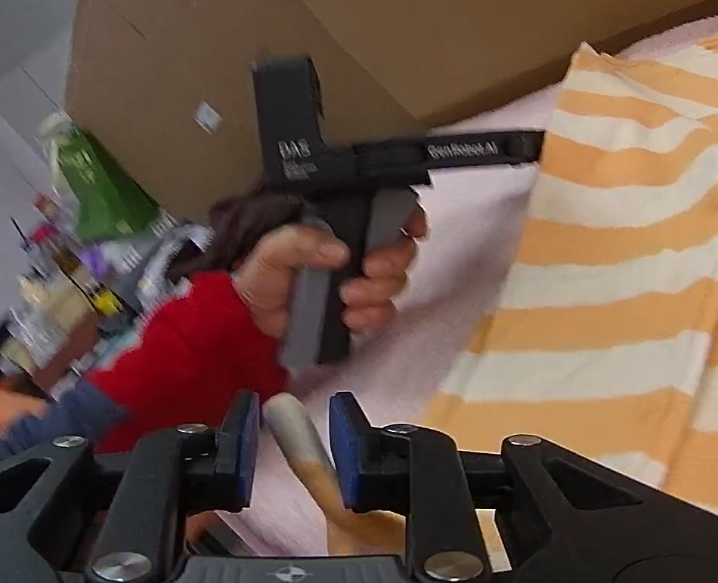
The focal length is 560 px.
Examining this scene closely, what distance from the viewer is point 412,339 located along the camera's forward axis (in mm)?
314

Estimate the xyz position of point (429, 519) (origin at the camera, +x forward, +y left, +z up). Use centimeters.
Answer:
(7.0, -1.0, -3.0)

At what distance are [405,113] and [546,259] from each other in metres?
0.49

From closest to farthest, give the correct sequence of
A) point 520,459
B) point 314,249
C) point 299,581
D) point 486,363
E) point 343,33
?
point 299,581, point 520,459, point 486,363, point 314,249, point 343,33

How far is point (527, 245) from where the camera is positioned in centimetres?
27.0

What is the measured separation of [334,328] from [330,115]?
54.2cm

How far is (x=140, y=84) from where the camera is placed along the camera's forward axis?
1015 millimetres

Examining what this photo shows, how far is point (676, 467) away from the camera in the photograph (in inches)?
5.32

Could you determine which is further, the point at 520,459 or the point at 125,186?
the point at 125,186

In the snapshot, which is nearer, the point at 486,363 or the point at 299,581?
the point at 299,581

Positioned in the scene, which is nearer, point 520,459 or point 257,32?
point 520,459

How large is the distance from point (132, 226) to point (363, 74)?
105.0 cm

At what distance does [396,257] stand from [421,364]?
0.07m

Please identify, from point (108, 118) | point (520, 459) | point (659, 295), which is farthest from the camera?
point (108, 118)

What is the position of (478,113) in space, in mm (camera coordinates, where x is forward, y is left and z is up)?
(592, -134, 195)

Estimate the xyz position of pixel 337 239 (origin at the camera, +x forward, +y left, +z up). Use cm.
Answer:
(32.6, 1.2, 3.1)

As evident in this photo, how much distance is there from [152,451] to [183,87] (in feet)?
3.22

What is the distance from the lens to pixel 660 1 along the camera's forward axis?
348mm

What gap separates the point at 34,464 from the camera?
77mm

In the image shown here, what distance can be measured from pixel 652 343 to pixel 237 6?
0.70 meters

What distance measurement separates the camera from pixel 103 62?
1010 millimetres

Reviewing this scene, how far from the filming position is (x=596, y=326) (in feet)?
0.67

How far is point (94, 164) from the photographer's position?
4.694ft
